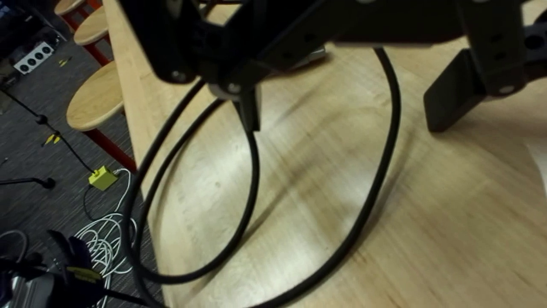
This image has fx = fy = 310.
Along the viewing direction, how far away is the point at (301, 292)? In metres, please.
Around 0.148 m
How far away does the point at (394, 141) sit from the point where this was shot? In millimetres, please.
Around 162 mm
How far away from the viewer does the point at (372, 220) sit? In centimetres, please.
Around 15.4 cm
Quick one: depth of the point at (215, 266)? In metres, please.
Around 0.173 m
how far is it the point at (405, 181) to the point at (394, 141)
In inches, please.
Around 0.8 in
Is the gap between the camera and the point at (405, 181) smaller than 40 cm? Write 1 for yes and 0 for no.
1
